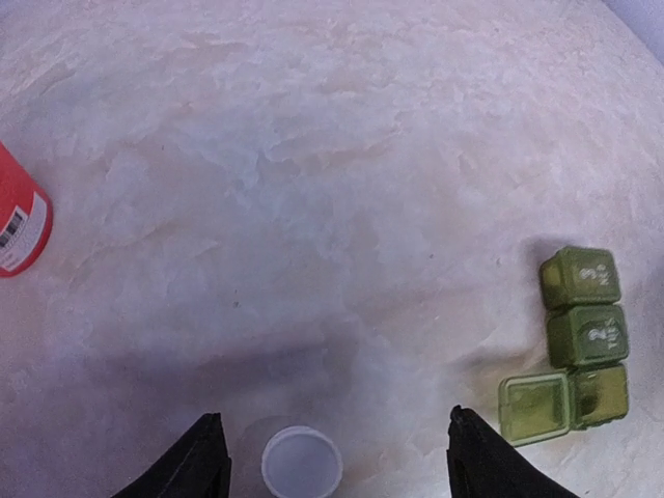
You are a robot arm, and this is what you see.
the spot at pixel (532,222) distance to camera = 185 millimetres
depth reading for the spot at pixel (403,180) = 182 millimetres
farther from lens, the spot at pixel (478,452) or the spot at pixel (288,226) = the spot at pixel (288,226)
the spot at pixel (617,417) or the spot at pixel (562,231) farther away = the spot at pixel (562,231)
